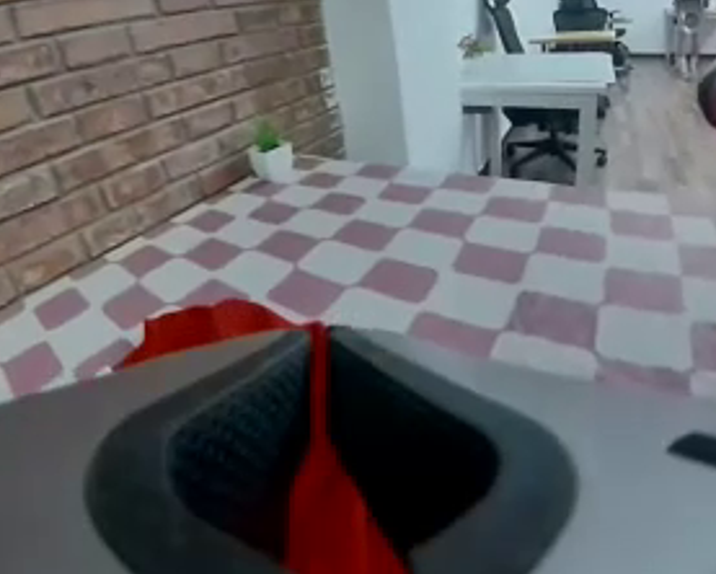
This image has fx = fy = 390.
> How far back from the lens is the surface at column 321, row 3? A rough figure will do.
approximately 31 inches
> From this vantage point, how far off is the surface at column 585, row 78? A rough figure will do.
approximately 44 inches
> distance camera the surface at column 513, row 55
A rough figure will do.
approximately 63 inches
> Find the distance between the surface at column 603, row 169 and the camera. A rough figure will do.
approximately 90 inches
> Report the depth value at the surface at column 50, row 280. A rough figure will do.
approximately 20 inches
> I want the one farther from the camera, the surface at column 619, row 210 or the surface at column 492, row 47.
the surface at column 492, row 47
